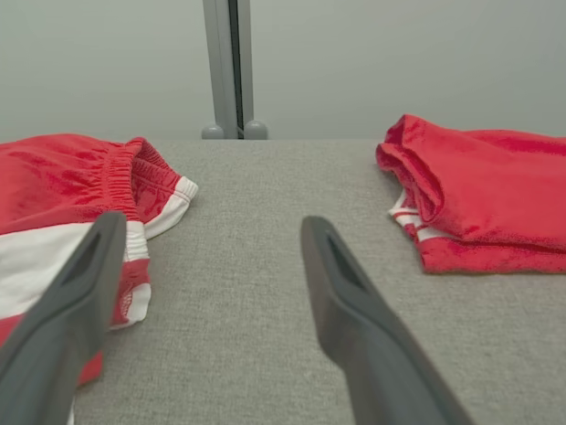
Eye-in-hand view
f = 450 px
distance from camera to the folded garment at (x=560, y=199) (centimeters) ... 29.6
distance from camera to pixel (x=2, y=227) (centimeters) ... 17.9
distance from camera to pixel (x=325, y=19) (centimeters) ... 62.3
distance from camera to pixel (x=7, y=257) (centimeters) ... 17.2
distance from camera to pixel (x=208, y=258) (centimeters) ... 27.9
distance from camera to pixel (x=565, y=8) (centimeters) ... 60.7
